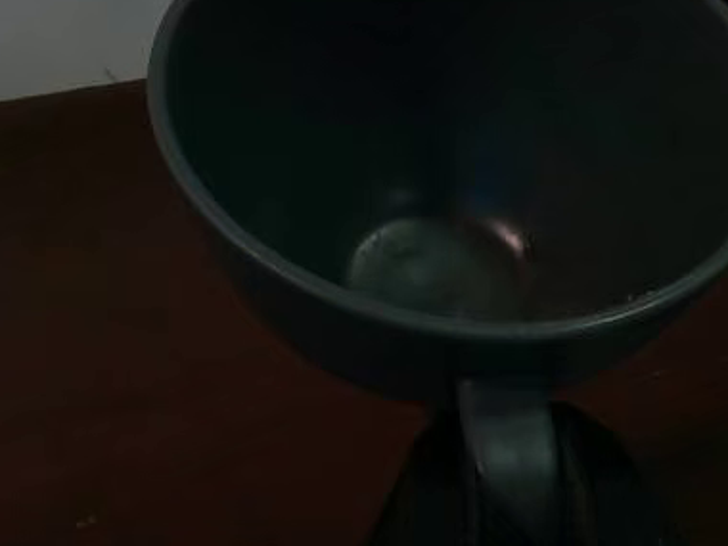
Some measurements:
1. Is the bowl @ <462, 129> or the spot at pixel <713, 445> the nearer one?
The bowl @ <462, 129>.
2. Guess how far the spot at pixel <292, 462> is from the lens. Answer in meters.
Approx. 0.280 meters.
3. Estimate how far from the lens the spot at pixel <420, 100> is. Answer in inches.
Approx. 6.0 inches.
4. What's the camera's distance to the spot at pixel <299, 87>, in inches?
Approx. 5.3 inches.
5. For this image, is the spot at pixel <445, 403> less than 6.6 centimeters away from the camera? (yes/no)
No.
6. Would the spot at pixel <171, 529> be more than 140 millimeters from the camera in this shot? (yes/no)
Yes.
